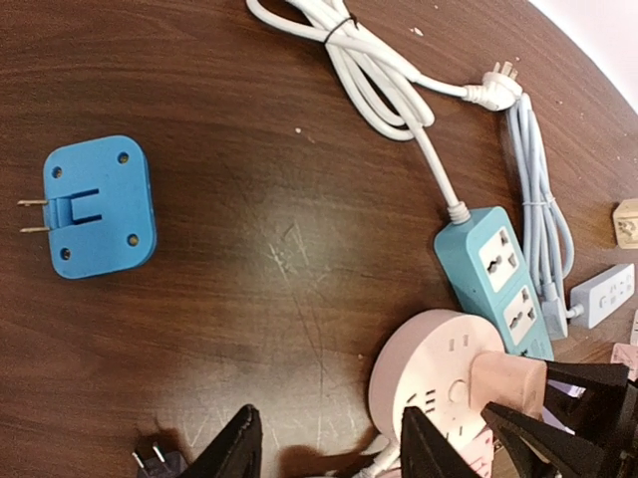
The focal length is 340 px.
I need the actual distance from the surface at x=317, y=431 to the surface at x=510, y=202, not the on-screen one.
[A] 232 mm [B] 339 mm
A

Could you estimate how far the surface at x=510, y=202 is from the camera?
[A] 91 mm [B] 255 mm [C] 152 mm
B

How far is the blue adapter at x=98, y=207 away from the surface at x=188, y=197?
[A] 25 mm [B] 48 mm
B

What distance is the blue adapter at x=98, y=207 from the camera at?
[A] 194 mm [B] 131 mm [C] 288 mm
B

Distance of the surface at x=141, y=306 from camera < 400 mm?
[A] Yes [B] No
A

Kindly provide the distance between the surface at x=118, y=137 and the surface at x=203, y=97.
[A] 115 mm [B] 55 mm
B

